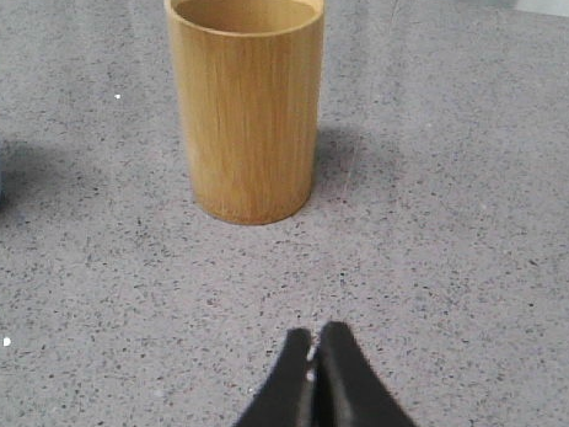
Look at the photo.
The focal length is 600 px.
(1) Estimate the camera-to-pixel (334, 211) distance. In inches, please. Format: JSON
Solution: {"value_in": 15.3}
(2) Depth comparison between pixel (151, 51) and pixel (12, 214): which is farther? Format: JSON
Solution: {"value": "pixel (151, 51)"}
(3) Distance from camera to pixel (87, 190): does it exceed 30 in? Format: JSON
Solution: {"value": false}
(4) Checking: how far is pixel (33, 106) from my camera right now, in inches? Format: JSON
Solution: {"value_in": 18.3}
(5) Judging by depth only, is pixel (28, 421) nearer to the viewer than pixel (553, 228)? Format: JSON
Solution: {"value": true}
